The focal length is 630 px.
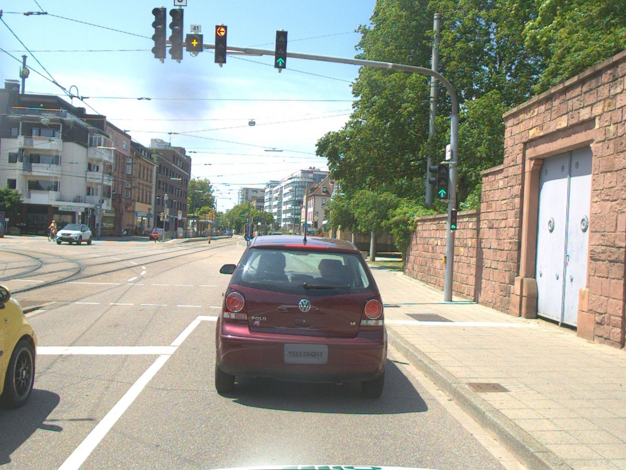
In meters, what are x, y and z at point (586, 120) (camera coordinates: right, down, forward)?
(4.29, -1.71, 10.00)

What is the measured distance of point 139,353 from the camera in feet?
25.0

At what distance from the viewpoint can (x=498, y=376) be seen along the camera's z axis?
21.5 feet

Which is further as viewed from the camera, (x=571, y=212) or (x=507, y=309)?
(x=507, y=309)

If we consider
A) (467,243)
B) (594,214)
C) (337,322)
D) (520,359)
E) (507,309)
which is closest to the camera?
(337,322)

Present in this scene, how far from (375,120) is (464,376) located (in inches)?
732

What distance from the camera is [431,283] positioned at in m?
19.5

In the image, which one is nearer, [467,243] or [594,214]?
[594,214]

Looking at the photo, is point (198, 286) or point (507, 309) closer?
point (507, 309)

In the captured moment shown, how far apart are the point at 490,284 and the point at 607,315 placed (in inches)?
203

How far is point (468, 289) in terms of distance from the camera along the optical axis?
15887 millimetres

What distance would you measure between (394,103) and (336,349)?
19908mm

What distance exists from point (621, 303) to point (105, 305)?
29.6ft

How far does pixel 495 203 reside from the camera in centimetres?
1400

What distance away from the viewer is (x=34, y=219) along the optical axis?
227 ft

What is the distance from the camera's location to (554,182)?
11613 millimetres

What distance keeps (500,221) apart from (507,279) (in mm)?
1310

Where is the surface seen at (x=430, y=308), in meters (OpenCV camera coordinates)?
(2.54, 1.50, 13.69)

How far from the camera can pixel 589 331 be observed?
31.2 ft

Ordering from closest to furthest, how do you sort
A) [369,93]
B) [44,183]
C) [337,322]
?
[337,322] → [369,93] → [44,183]

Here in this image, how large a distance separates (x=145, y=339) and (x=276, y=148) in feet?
166

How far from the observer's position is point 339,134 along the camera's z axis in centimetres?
2697

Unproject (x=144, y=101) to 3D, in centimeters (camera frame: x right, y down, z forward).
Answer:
(-567, -427, 2104)
